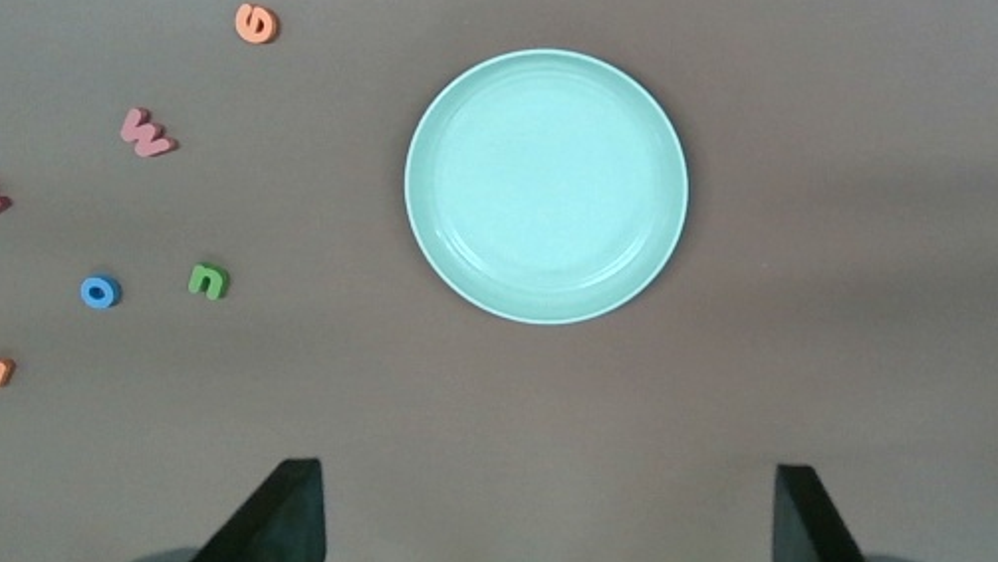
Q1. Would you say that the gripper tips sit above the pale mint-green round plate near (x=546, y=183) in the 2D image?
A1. No.

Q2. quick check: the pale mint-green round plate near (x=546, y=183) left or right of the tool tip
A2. Left, judging by the image.

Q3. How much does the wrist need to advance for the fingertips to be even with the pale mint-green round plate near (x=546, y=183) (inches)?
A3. Approximately 15.8in.

